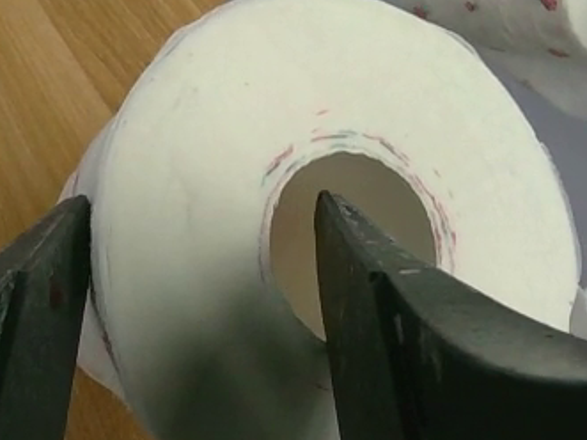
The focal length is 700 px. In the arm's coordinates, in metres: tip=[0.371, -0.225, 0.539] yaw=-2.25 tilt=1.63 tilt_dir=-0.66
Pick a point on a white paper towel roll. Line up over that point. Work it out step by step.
White paper towel roll: at (431, 139)
Going straight down, the gripper lands at: (202, 208)
Error right in the picture ≈ 0.046 m
Error up in the picture ≈ 0.010 m
Picture right, in the arm's axes = (cos(yaw), sin(yaw)) = (cos(-2.25), sin(-2.25)) = (-0.628, -0.778)
Picture up, in the arm's axes = (-sin(yaw), cos(yaw)) = (0.778, -0.628)
Move = error right * picture right + error up * picture up = 0.046 * (-0.628, -0.778) + 0.010 * (0.778, -0.628) = (-0.021, -0.042) m
New position = tip + move = (0.371, -0.225) + (-0.021, -0.042) = (0.350, -0.267) m
Length of the move = sqrt((-0.021)^2 + (-0.042)^2) = 0.047 m
Already lined up (within 0.02 m)? 0.047 >= 0.02, so no
